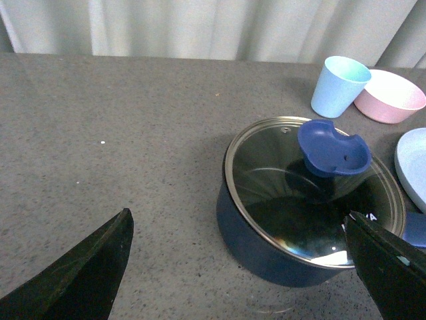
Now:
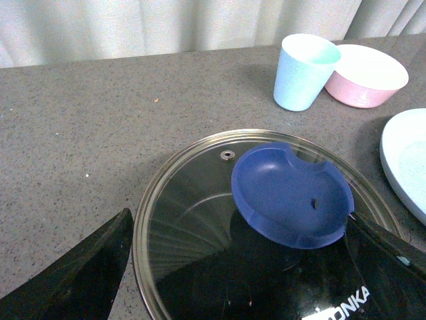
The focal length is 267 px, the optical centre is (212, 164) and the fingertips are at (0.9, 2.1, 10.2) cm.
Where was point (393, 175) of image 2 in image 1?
[402, 173]
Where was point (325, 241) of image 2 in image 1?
[350, 173]
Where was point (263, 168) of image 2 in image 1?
[316, 133]
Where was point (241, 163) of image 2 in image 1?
[302, 129]
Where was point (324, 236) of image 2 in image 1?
[350, 171]
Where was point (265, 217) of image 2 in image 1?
[316, 158]
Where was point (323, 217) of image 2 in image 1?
[351, 164]
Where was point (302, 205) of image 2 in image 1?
[338, 157]
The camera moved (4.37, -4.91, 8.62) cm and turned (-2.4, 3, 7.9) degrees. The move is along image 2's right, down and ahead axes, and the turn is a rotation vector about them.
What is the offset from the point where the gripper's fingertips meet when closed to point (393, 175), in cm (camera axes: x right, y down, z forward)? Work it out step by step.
In image 1: (402, 173)
Lens distortion: small
Corrected for the turn = (402, 173) rotated by (2.4, -3, -7.9) degrees = (381, 137)
Disparity in y = 137 - 175 = -38 px
Pixels from centre = 137 - 164 = -27 px
Depth = (focal length * move down - pixels from centre * move ahead) / disparity = (267 * (-4.91) - (-27) * 8.62) / (-38) = (-1310.97 - (-232.74)) / (-38) = -1078.23 / (-38) = 28.4 cm
Right of the camera ≈ 19.5 cm
Down from the camera ≈ 1.2 cm
Offset = (right, down, depth) - fingertips = (19.5, 1.2, 28.4) - (0.9, 2.1, 10.2) = (18.6, -0.9, 18.2) cm
Between the fingers? no
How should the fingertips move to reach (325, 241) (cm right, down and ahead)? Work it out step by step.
In image 1: (350, 173)
Lens distortion: small
Corrected for the turn = (350, 173) rotated by (2.4, -3, -7.9) degrees = (332, 144)
Disparity in y = 144 - 241 = -97 px
Pixels from centre = 144 - 164 = -20 px
Depth = (focal length * move down - pixels from centre * move ahead) / disparity = (267 * (-4.91) - (-20) * 8.62) / (-97) = (-1310.97 - (-172.4)) / (-97) = -1138.57 / (-97) = 11.7 cm
Right of the camera = (x - centre x) * depth / focal length = (325 - 212) * 11.7 / 267 = 5.0 cm
Down from the camera = (y - centre y) * depth / focal length = (241 - 164) * 11.7 / 267 = 3.4 cm
Offset = (right, down, depth) - fingertips = (5.0, 3.4, 11.7) - (0.9, 2.1, 10.2) = (4.1, 1.3, 1.5) cm
Between the fingers? no
